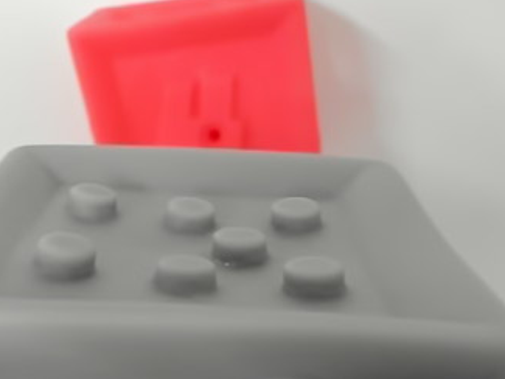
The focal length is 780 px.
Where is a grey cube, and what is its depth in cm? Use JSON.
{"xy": [196, 348], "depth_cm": 6.8}
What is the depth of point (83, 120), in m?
0.238
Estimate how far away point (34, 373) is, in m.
0.069
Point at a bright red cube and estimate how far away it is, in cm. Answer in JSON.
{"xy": [199, 72], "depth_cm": 18.5}
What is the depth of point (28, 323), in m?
0.068
